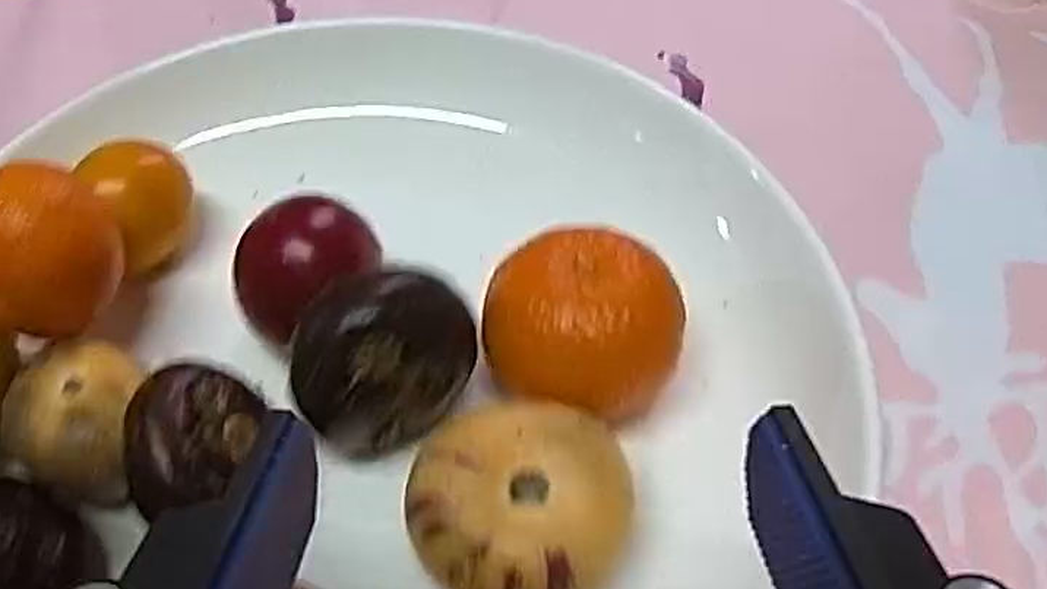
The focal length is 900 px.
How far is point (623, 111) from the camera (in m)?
0.258
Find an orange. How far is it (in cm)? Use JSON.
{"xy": [585, 317], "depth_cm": 19.0}
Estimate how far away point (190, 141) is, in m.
0.268
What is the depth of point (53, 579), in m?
0.157
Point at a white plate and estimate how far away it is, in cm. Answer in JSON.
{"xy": [471, 139], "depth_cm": 26.9}
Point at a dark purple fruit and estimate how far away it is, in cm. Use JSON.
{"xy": [382, 357], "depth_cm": 17.7}
